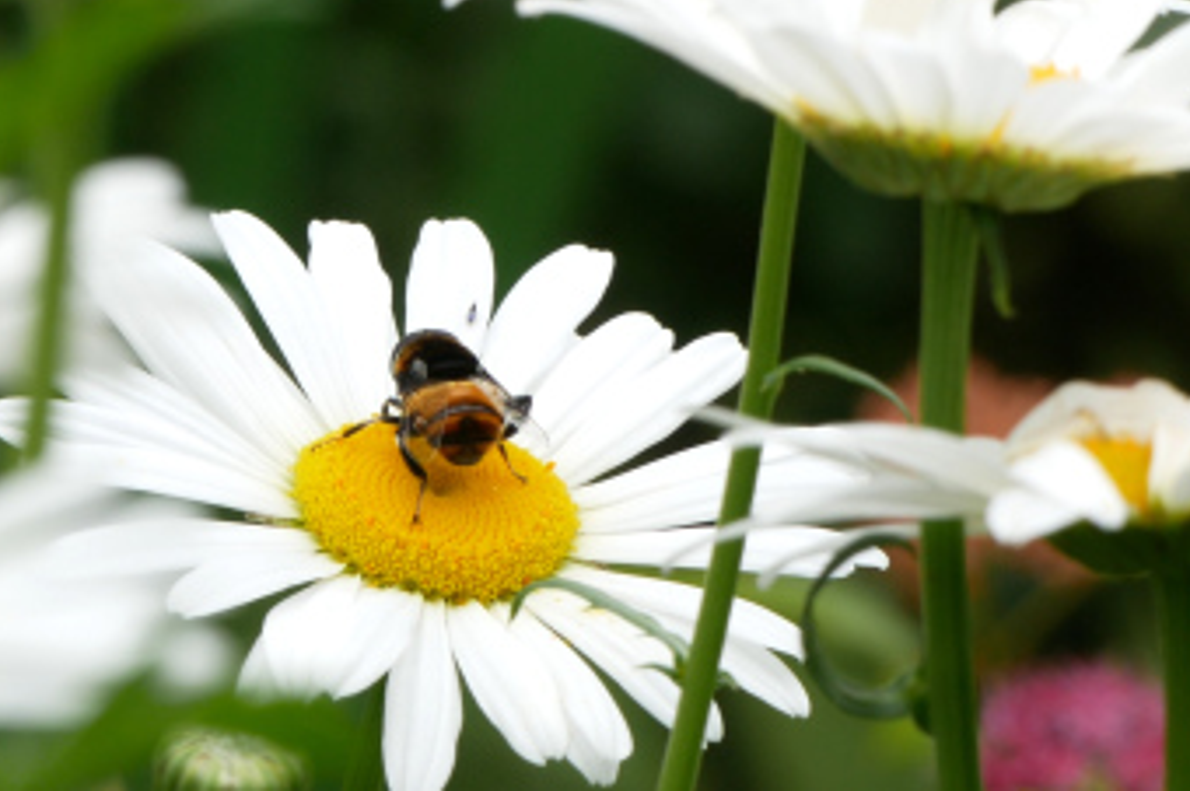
How far into the scene is the yellow pollen disc @ (453, 523), counting from the camera in centimetres? Tell me briefly.
The z-distance from the camera to the yellow pollen disc @ (453, 523) is 36.6 centimeters.
How far into the scene is the green stem @ (54, 190), counting from the camera in centimetres? Tell me briefly.
The z-distance from the camera to the green stem @ (54, 190) is 24.3 centimeters.
How far into the scene is the point at (1135, 414), counting from the camera in centimetres? Tell me briefly.
The z-distance from the camera to the point at (1135, 414) is 33.0 centimeters.
How far into the scene is the point at (922, 103), counting from the camera in centimetres? Tell me briefly.
The z-distance from the camera to the point at (922, 103) is 31.2 centimeters.
How far into the scene is the point at (8, 278), counting from the camera in centimetres? Tell me briefly.
The z-distance from the camera to the point at (8, 278) is 24.4 centimeters.
